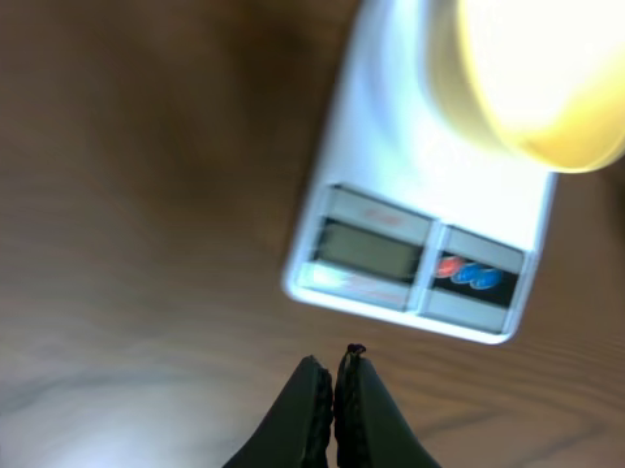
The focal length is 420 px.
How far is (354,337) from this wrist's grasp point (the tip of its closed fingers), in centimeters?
14.7

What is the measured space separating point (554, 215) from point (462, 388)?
0.139m

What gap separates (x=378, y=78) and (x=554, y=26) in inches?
4.04

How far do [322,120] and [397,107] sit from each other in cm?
4.3

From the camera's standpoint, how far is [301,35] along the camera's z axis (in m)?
0.231

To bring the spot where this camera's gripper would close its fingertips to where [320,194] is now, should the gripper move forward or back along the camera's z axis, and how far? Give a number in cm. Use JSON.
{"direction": "forward", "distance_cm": 11.6}

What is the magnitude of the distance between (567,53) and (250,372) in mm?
242

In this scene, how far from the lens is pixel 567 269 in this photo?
0.972 feet

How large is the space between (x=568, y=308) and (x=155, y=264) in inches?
10.98

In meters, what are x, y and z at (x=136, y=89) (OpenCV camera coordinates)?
(-0.083, -0.069, 0.204)

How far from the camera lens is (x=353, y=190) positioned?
0.709 ft

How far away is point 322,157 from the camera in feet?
0.698

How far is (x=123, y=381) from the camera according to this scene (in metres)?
0.200

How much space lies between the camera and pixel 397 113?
0.215m

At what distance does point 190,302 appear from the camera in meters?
0.211

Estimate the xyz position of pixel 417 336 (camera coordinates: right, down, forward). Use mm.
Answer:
(64, 62, 253)

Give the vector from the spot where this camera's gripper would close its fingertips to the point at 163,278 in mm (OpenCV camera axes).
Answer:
(-76, -12, 111)

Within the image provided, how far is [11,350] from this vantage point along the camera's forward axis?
186 millimetres

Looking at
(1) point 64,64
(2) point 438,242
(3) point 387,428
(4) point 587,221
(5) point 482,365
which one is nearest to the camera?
(3) point 387,428

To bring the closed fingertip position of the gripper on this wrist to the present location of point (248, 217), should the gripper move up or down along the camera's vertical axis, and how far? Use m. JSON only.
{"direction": "up", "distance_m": 0.042}

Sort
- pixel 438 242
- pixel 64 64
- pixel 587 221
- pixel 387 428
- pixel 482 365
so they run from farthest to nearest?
pixel 587 221
pixel 482 365
pixel 438 242
pixel 64 64
pixel 387 428

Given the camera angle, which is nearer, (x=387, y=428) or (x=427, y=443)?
(x=387, y=428)

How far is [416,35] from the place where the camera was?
0.210m

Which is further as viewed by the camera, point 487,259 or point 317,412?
point 487,259

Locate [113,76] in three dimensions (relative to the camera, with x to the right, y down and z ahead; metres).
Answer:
(-0.092, -0.073, 0.201)

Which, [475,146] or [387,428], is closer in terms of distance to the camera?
[387,428]

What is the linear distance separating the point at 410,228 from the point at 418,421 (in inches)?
4.74
